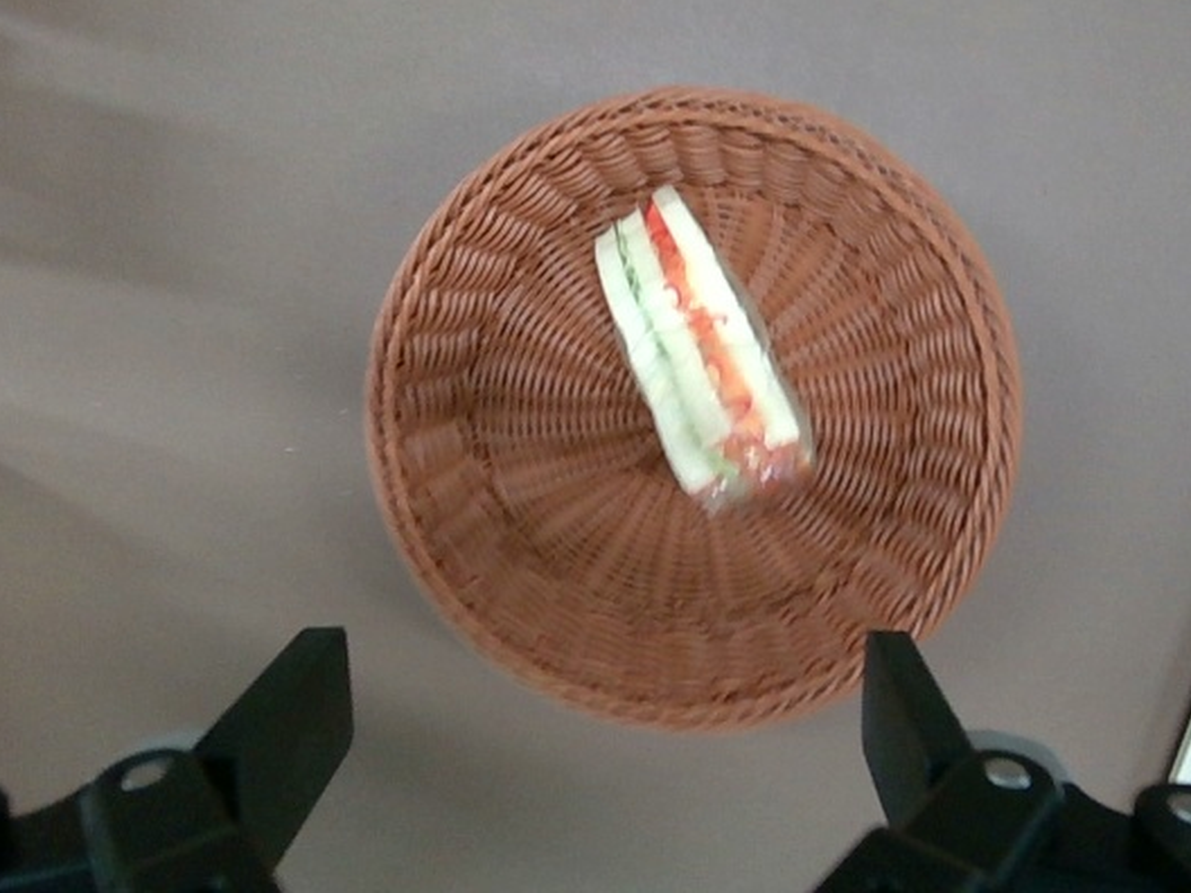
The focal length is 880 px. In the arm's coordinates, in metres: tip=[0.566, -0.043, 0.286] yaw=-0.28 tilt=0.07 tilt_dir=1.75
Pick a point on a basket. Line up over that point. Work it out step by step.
Basket: pixel (540, 515)
Spot straight below the gripper: (670, 411)
Offset right in the picture: about -0.065 m
Offset up in the picture: about -0.051 m
Picture right, in the arm's axes = (cos(yaw), sin(yaw)) = (cos(-0.28), sin(-0.28)) = (0.961, -0.276)
Picture up, in the arm's axes = (-sin(yaw), cos(yaw)) = (0.276, 0.961)
Move = offset right * picture right + offset up * picture up = -0.065 * (0.961, -0.276) + (-0.051) * (0.276, 0.961) = (-0.077, -0.031) m
New position = tip + move = (0.566, -0.043) + (-0.077, -0.031) = (0.489, -0.074) m
Distance to move = sqrt((-0.077)^2 + (-0.031)^2) = 0.083 m
Already lined up (within 0.02 m)? 0.083 >= 0.02, so no
